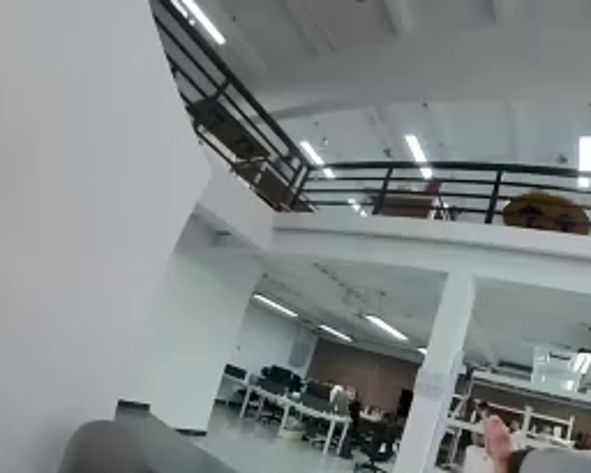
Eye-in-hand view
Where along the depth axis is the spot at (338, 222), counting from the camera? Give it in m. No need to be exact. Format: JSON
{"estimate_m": 3.7}

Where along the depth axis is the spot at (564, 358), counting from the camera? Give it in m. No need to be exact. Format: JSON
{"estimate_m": 1.9}

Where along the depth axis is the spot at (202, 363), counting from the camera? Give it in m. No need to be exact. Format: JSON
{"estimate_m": 5.3}

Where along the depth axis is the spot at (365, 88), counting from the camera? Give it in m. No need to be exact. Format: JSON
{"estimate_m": 5.1}

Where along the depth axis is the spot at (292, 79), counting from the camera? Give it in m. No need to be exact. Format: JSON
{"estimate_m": 6.4}

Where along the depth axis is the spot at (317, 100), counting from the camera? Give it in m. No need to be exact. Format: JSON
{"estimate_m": 5.7}

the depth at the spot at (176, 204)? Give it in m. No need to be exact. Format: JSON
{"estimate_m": 2.0}

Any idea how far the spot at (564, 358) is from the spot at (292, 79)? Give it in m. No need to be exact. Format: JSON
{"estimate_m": 6.1}

